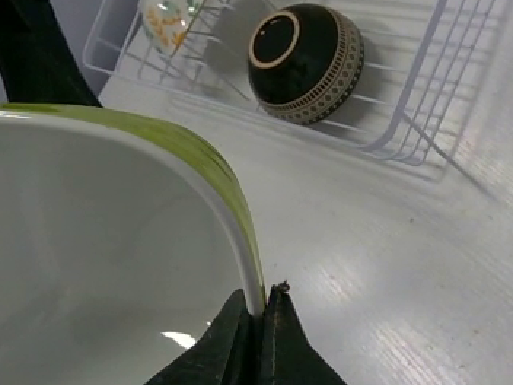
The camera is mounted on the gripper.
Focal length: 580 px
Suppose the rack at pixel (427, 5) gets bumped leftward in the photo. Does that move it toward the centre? Yes.
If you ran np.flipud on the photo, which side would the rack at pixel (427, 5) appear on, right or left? Right.
